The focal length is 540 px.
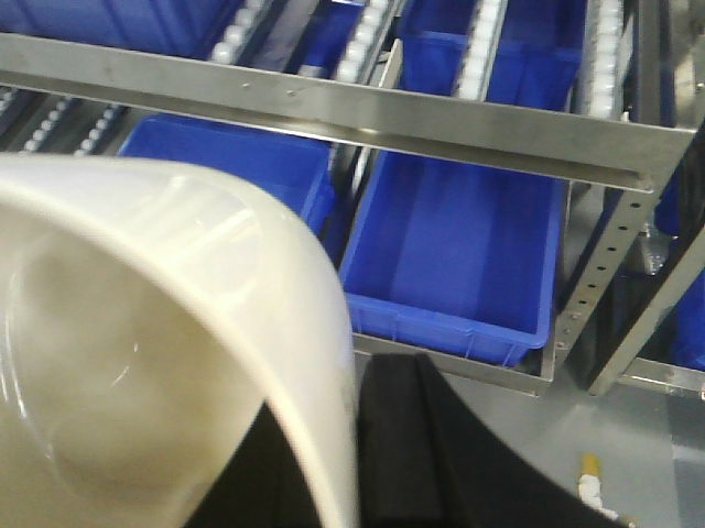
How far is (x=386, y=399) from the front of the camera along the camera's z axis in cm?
9.2

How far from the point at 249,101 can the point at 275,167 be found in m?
0.467

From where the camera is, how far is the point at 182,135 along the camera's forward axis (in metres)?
1.122

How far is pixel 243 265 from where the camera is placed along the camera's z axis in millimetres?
93

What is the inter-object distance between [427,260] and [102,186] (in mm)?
999

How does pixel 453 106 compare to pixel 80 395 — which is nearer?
pixel 80 395

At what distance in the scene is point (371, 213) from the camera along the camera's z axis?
1036 mm

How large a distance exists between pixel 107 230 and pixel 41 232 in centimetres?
8.0

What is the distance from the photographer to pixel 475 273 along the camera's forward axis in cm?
105.7

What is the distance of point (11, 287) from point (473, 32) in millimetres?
664

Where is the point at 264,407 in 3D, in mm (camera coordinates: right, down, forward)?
(-13, 25, 83)

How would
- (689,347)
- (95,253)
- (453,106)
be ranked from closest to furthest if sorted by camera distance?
1. (95,253)
2. (453,106)
3. (689,347)

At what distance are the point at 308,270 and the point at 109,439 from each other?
4.03 inches

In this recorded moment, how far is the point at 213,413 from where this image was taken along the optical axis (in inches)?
6.42

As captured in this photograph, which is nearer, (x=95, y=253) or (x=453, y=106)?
(x=95, y=253)

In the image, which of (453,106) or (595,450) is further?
(595,450)

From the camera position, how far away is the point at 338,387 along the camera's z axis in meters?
0.093

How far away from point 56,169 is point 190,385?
89 millimetres

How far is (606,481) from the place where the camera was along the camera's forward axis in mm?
1105

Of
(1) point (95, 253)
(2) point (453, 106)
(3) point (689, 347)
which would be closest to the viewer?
(1) point (95, 253)

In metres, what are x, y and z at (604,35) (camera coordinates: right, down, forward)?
(0.316, -0.263, 0.686)

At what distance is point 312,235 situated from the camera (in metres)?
0.127

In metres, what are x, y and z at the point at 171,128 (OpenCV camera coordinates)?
(-0.370, -0.240, 1.115)
